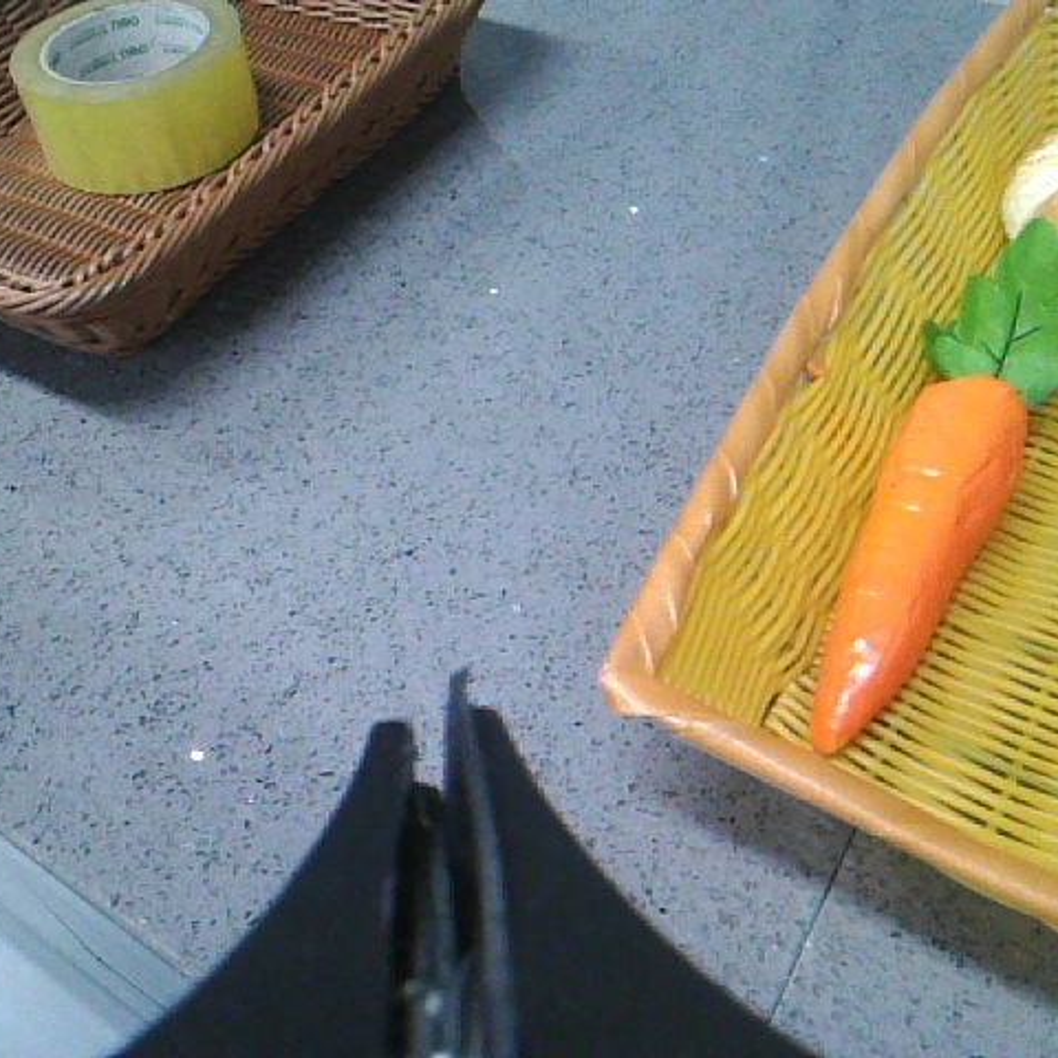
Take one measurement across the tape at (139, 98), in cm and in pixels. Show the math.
Real size ≈ 10.5 cm
Edges: (29, 118), (247, 65)
Size in pixels = sqrt((247 - 29)^2 + (118 - 65)^2) = 224 px
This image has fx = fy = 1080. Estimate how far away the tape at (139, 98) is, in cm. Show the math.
Distance = focal length * real size / size in pixels = 1080 * 10.5 / 224 = 50.6 cm
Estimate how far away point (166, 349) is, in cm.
46.9
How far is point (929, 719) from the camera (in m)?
0.315
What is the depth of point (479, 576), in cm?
37.6
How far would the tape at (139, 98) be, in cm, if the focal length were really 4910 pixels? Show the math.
Distance = focal length * real size / size in pixels = 4910 * 10.5 / 224 = 230.2 cm
